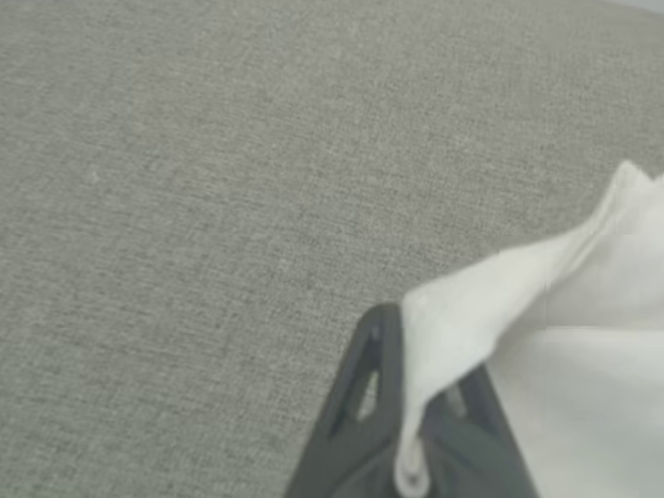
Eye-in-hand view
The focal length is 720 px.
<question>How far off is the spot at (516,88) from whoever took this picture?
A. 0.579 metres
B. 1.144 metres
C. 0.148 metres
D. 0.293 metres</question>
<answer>D. 0.293 metres</answer>
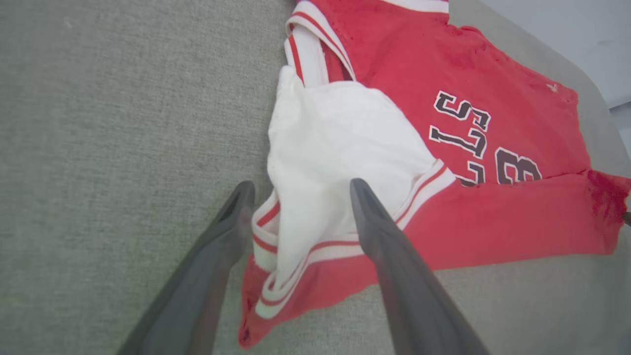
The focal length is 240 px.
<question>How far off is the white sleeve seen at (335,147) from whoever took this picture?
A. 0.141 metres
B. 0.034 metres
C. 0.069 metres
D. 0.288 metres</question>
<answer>A. 0.141 metres</answer>
